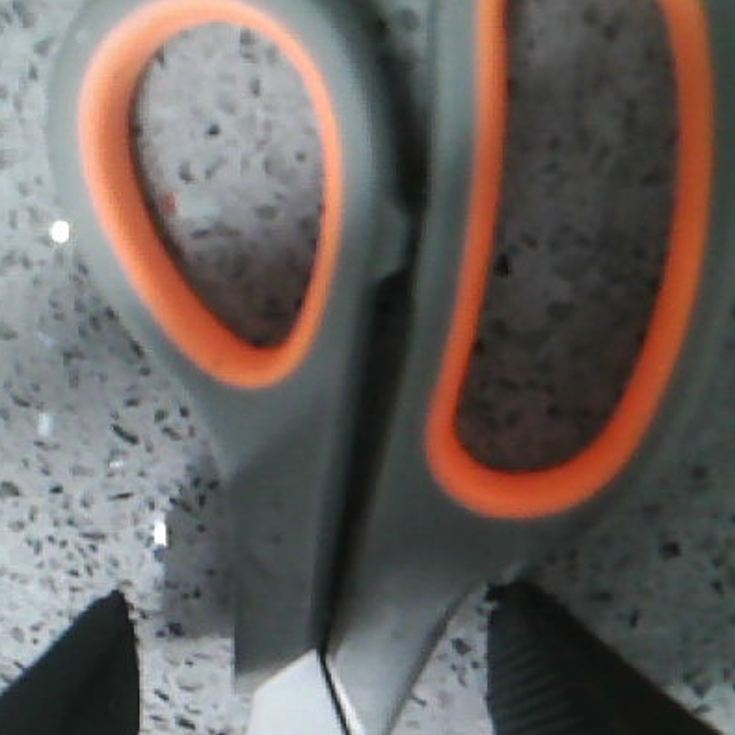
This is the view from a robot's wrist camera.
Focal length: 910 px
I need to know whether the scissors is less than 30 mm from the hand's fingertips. yes
